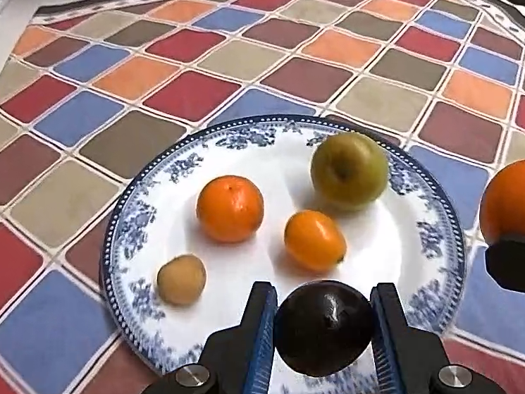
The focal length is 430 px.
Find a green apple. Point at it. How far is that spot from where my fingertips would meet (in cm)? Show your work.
Where the fingertips would meet: pixel (322, 299), depth ~ 13.1 cm
Green apple: pixel (349, 163), depth ~ 25.6 cm
Forward = object depth - fingertip depth = 25.6 - 13.1 = 12.5 cm
Right of the fingertips ~ 1.6 cm
Down from the fingertips ~ -4.8 cm
Total distance = sqrt(forward**2 + right**2 + down**2) = sqrt(12.5**2 + 1.6**2 + (-4.8)**2) = 13.5 cm
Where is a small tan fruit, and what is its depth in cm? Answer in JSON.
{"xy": [180, 280], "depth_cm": 21.3}
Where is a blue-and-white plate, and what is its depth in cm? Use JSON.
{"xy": [407, 239], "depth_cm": 26.3}
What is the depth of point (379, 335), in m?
0.102
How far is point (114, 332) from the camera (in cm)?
20.9
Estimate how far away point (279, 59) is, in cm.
41.9
